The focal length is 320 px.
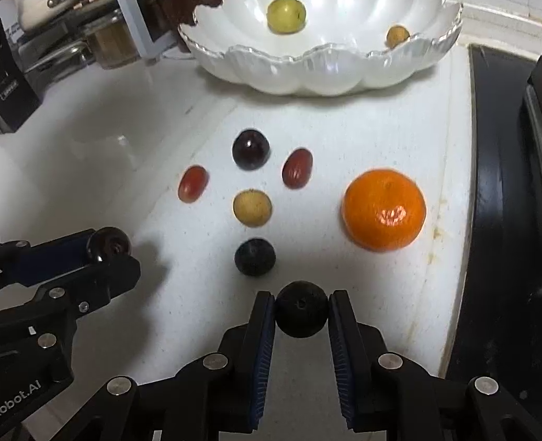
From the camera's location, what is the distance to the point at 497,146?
0.630ft

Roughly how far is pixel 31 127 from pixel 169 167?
0.367 meters

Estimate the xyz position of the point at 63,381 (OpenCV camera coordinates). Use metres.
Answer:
(-0.065, 0.049, 0.075)

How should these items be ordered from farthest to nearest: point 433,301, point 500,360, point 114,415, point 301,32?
point 301,32 → point 433,301 → point 500,360 → point 114,415

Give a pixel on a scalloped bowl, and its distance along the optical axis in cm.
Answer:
[323, 72], 20.3 cm

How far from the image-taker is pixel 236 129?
262 millimetres

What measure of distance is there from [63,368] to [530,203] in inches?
9.91

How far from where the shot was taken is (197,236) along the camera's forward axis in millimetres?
203

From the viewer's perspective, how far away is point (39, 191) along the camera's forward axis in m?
0.283

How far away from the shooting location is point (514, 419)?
0.143ft

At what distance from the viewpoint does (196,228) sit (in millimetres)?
207

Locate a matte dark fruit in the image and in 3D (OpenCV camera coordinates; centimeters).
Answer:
(301, 309), at (1.1, 3.3, 11.5)

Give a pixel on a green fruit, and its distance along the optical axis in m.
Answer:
(286, 15), 0.322 m

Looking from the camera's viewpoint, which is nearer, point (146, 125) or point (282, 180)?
point (282, 180)

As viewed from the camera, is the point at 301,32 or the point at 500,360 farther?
the point at 301,32

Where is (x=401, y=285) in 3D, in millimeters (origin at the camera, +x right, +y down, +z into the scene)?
(67, 34, 156)

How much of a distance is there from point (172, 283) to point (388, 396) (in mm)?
148

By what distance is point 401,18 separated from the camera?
0.308m

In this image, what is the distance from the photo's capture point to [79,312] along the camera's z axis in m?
0.110

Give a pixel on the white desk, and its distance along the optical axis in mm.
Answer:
(35, 146), 355 mm

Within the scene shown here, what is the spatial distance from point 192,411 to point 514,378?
14.3cm
